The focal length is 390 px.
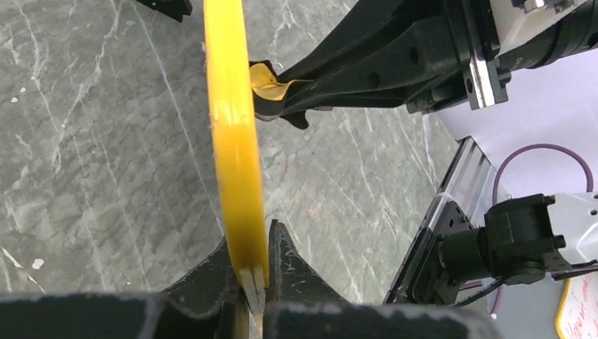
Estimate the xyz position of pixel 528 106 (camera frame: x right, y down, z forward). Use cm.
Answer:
(37.5, -10.3, 64.7)

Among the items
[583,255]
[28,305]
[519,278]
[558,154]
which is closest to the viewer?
[28,305]

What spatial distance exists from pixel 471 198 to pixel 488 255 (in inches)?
7.74

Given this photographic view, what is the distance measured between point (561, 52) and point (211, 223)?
0.267 metres

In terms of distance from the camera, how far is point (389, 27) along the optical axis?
17.3cm

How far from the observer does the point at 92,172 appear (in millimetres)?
285

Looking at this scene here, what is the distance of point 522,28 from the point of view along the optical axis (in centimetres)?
13.9

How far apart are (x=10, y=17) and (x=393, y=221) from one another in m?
0.439

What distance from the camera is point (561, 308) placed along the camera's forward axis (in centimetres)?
69.2

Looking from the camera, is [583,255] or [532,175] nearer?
[583,255]

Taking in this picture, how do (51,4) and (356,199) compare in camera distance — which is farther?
(356,199)

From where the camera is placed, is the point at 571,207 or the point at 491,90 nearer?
the point at 491,90

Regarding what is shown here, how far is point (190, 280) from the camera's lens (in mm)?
85

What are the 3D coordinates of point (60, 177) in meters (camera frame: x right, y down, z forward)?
(-0.174, 0.006, 0.270)

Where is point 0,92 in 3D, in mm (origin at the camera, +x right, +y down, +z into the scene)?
(-215, -55, 266)

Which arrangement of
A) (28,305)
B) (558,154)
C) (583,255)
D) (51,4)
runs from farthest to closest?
1. (558,154)
2. (583,255)
3. (51,4)
4. (28,305)

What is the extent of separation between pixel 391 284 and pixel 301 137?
0.661 feet

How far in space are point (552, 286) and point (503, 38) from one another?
738mm

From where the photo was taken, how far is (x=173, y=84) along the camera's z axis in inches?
14.20

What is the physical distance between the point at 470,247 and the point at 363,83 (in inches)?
14.29

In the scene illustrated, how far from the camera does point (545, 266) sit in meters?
0.410

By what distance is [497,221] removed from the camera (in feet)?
1.449

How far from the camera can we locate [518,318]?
59.9cm
